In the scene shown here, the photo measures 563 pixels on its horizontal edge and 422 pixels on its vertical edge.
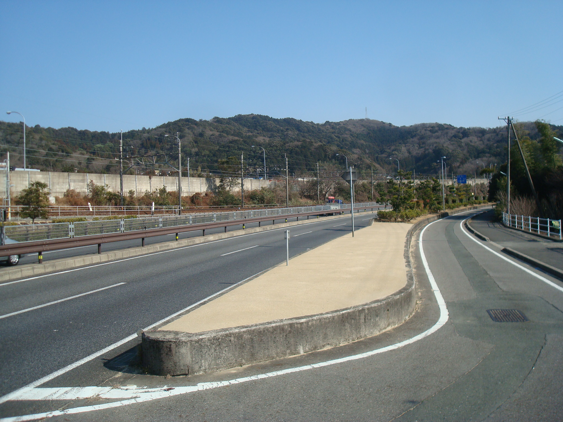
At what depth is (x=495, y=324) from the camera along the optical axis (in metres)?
6.58

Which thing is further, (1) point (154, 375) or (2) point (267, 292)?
(2) point (267, 292)

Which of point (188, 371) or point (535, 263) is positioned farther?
point (535, 263)

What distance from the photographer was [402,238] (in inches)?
752

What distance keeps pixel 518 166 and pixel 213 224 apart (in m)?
50.7

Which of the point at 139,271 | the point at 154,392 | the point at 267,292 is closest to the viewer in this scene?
the point at 154,392

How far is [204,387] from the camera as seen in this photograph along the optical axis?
4.24 metres

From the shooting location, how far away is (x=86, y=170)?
74625 millimetres

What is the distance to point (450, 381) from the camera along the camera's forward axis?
4.37 metres

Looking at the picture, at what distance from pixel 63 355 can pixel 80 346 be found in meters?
0.38

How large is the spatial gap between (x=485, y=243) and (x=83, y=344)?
21.9 metres

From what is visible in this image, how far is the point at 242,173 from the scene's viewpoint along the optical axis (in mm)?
57062

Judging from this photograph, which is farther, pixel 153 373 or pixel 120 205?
pixel 120 205

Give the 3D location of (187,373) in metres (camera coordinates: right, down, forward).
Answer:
(-1.11, 1.91, 4.57)

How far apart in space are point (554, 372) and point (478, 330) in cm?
170

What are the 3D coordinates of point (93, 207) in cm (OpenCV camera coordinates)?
(-2242, -41, 4631)

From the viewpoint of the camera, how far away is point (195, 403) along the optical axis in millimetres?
3904

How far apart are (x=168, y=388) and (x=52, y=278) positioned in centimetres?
830

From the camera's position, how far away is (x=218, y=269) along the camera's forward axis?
12.2 metres

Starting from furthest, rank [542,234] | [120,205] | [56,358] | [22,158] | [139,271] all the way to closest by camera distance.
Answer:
[22,158]
[120,205]
[542,234]
[139,271]
[56,358]

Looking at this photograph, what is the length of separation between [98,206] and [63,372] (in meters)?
45.0

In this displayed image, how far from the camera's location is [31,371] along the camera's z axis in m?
4.81

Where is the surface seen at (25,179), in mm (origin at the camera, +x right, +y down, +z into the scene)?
(-29160, -3612, 44156)
